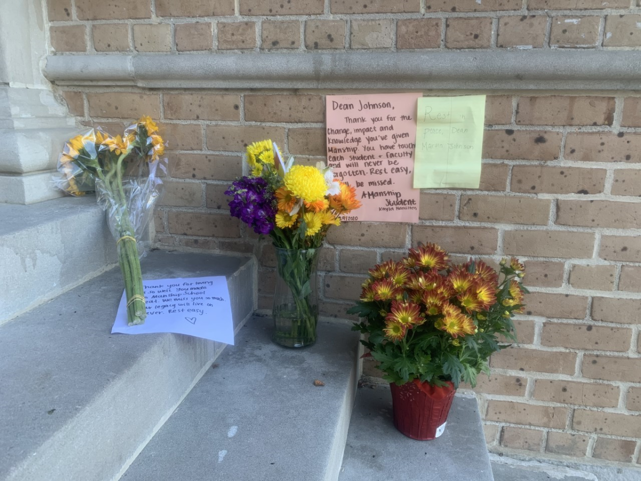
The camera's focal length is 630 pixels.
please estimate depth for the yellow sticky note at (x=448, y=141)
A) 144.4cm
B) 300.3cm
A)
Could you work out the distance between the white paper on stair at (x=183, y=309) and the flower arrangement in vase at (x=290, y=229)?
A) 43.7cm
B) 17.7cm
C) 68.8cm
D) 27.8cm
D)
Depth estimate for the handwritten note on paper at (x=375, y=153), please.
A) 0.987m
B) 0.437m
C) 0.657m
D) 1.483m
D)
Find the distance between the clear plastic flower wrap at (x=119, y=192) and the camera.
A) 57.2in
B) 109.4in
A)
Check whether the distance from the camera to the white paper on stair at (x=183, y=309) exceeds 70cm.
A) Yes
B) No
A)
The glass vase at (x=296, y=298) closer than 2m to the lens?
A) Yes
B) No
A)
